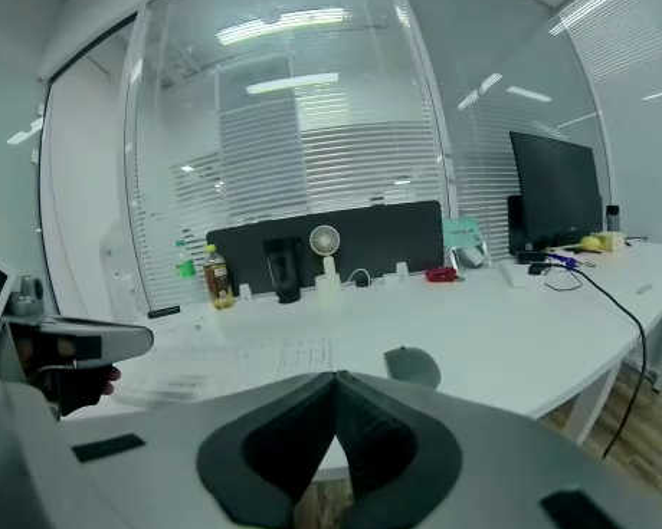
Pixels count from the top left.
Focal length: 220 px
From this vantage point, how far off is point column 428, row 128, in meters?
0.701
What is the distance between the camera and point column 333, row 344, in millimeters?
382
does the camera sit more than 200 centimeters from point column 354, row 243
no
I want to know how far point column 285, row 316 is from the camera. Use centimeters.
53.7
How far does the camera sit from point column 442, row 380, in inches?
9.5
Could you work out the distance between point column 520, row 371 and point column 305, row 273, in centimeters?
59.9
